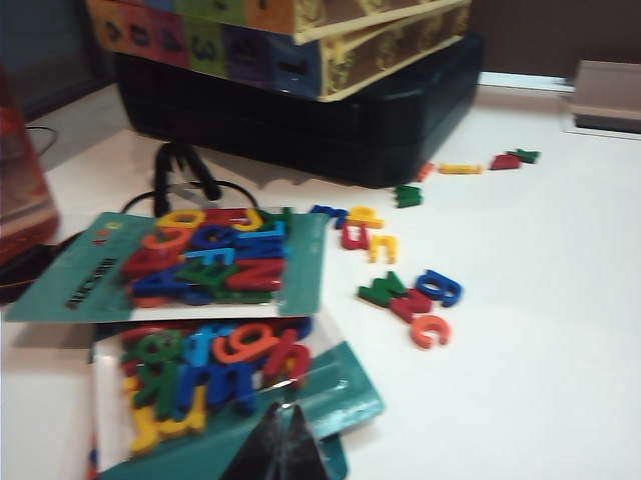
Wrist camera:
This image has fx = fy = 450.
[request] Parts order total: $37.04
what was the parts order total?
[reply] $37.04
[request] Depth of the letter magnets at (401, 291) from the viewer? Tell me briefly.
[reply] The letter magnets at (401, 291) sits about 30.2cm away.
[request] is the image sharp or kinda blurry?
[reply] It's somewhat soft and blurry overall.
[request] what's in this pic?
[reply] Colorful plastic letters lie loose and in packs on a white table, in front of a black case with patterned boxes on top.
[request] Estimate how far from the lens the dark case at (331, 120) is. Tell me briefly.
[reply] 40.1cm or so.
